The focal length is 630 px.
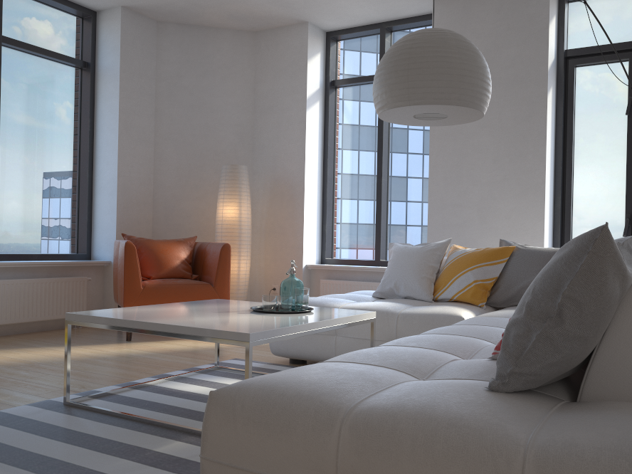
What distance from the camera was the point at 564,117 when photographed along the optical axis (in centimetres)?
535

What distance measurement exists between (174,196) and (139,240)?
1015mm

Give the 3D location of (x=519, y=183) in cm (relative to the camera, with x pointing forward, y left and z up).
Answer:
(514, -167, 43)

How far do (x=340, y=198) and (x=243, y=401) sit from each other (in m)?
5.06

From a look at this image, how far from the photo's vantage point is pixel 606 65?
5.25 meters

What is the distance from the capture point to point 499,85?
207 inches

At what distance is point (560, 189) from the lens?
17.4 ft

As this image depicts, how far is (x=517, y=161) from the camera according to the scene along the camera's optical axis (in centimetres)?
515

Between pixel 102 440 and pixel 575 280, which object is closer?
pixel 575 280

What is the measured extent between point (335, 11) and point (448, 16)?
1.10 metres

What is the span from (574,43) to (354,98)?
84.5 inches

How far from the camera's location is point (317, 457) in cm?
145

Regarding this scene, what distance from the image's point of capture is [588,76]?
5.32 metres

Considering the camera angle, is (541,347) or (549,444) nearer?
(549,444)

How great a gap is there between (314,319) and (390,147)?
145 inches

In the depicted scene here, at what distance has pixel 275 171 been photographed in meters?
6.44

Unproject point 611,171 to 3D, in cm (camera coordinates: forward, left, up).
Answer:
(520, -246, 54)

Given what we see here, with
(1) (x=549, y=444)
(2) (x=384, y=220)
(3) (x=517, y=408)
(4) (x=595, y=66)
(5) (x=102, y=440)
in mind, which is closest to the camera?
(1) (x=549, y=444)

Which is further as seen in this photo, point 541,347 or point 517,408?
point 541,347

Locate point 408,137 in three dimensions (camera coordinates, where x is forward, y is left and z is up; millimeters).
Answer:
(6173, -910, 978)

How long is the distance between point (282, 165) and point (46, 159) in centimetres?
220

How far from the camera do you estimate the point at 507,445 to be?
125cm

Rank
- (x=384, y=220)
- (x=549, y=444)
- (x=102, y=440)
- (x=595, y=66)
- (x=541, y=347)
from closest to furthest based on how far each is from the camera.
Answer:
(x=549, y=444) < (x=541, y=347) < (x=102, y=440) < (x=595, y=66) < (x=384, y=220)
